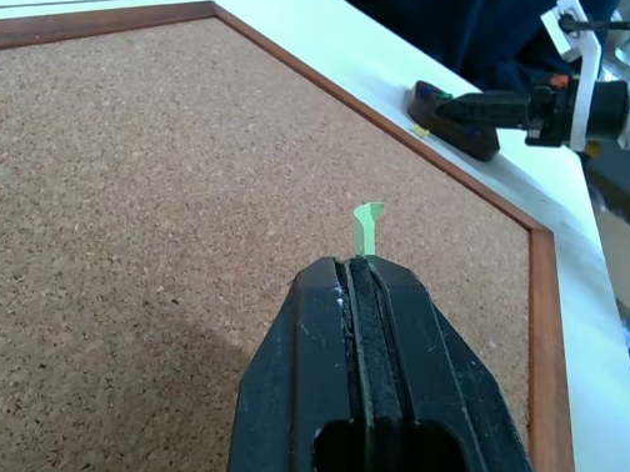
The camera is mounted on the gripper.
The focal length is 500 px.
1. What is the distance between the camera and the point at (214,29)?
336 millimetres
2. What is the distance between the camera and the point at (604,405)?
248 millimetres
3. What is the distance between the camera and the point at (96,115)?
201 millimetres
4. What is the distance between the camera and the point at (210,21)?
342 millimetres
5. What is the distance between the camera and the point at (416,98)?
428 millimetres
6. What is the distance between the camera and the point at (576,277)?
349 millimetres
